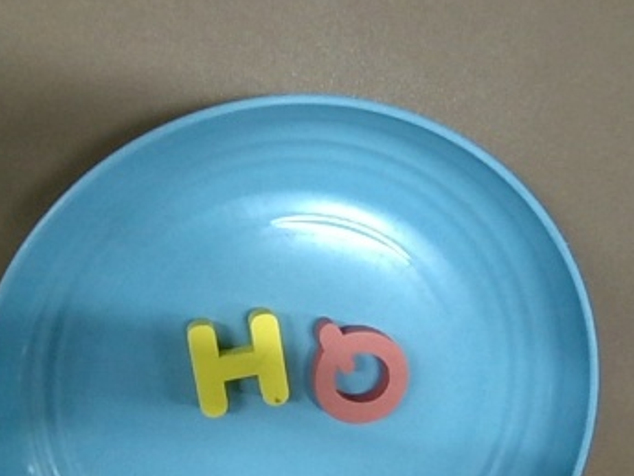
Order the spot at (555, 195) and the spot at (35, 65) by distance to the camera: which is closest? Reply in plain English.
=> Comparing how far the spot at (555, 195) and the spot at (35, 65) are from the camera, the nearer is the spot at (35, 65).
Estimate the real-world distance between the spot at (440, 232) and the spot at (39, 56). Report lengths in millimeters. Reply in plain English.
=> The direct distance between the spot at (440, 232) and the spot at (39, 56) works out to 138 millimeters.
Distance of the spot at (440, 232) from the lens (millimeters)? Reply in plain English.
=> The distance between the lens and the spot at (440, 232) is 239 millimeters.
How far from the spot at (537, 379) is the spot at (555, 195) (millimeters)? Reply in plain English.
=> The distance separating the spot at (555, 195) and the spot at (537, 379) is roughly 65 millimeters.
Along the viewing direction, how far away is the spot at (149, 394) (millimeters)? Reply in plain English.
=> Measured from the camera, the spot at (149, 394) is 233 millimeters away.
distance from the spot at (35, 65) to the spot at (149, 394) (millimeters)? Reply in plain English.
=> The distance separating the spot at (35, 65) and the spot at (149, 394) is roughly 109 millimeters.
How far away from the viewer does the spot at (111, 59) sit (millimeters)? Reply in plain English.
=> The spot at (111, 59) is at a depth of 220 millimeters.
